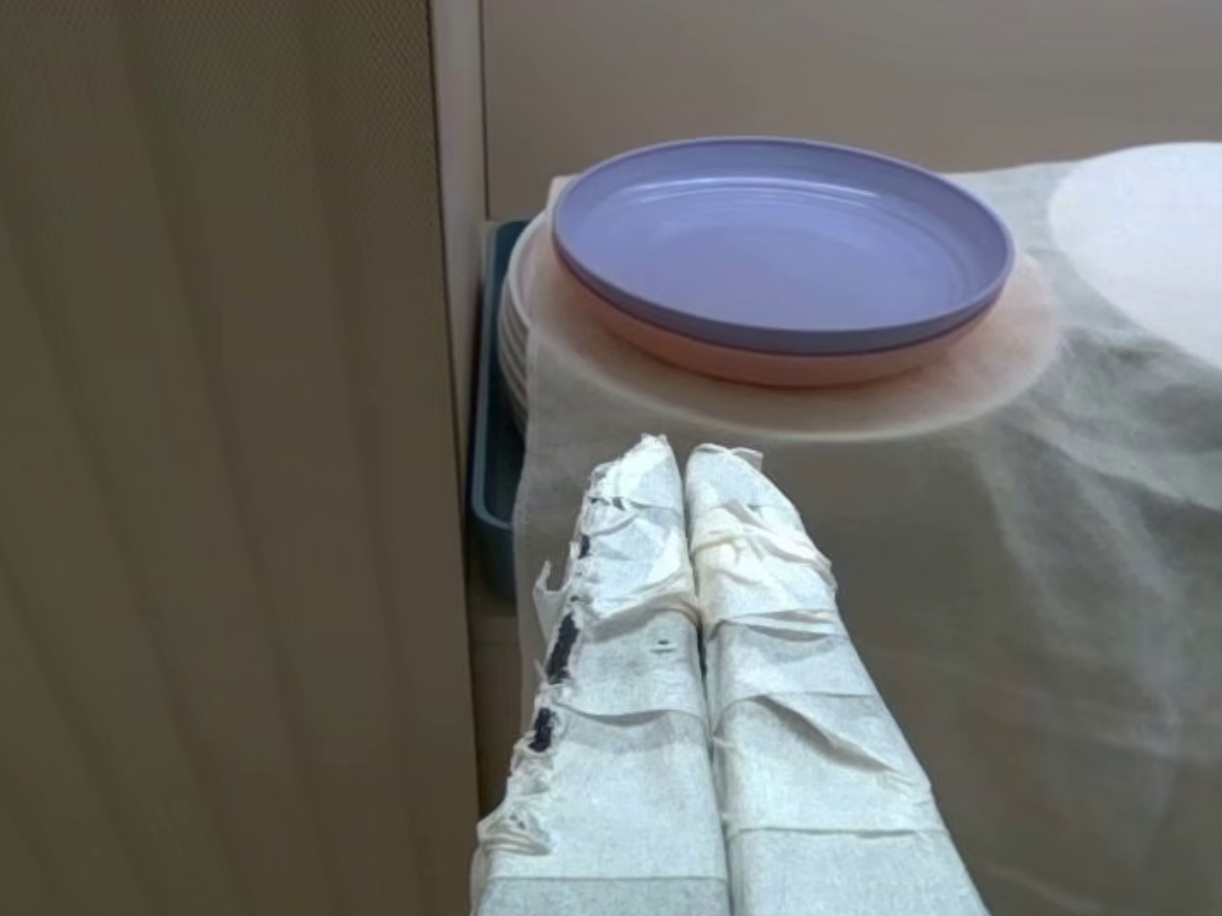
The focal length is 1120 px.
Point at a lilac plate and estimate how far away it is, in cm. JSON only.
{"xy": [772, 243], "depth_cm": 50.5}
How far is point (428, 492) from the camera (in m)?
0.365
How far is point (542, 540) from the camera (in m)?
0.415
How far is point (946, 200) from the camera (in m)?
0.514
